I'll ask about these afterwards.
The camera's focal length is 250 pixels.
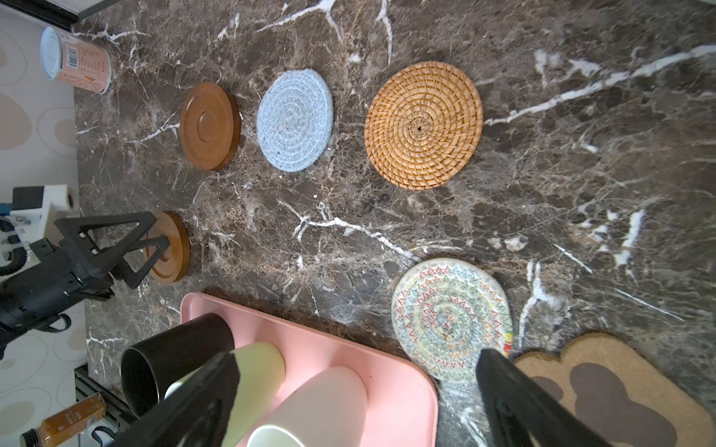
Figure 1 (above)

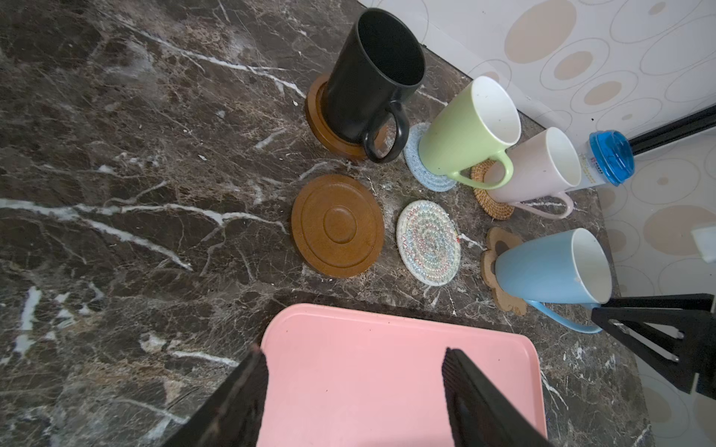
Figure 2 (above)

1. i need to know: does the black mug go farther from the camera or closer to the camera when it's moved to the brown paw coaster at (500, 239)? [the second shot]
Farther.
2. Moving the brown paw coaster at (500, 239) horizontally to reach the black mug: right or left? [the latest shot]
Left.
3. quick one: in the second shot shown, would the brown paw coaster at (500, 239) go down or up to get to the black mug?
Up.
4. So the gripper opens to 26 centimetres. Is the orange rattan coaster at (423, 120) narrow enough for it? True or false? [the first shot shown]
True.
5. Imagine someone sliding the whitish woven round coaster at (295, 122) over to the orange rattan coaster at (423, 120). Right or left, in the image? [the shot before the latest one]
Right.
